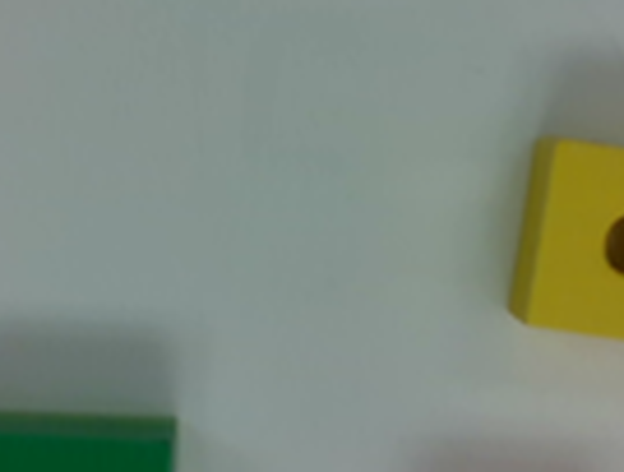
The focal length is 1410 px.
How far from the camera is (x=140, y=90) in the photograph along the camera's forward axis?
384 mm

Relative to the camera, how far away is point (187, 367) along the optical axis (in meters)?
0.39

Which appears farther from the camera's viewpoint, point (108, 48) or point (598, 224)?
point (108, 48)

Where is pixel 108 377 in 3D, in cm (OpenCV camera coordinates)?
(-5.5, 3.8, 38.6)

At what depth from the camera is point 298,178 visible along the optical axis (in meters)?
0.39

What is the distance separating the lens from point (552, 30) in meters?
0.39

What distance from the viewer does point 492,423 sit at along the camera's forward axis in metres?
0.39

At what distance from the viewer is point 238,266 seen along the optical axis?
0.39 metres

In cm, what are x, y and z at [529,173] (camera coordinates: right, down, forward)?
(5.9, -1.7, 38.7)

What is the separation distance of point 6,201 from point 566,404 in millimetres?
162

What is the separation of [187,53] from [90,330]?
80mm

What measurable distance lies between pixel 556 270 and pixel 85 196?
0.418 ft

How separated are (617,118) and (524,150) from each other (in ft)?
0.09

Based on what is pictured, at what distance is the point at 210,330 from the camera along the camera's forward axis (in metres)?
0.39

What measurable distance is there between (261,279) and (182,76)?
0.06 metres

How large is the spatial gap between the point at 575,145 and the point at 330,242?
0.07 metres

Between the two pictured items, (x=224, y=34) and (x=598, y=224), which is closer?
(x=598, y=224)

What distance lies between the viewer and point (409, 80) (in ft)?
1.27

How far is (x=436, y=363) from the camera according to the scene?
1.273 feet

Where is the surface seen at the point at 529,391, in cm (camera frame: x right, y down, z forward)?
(5.9, 4.2, 38.9)
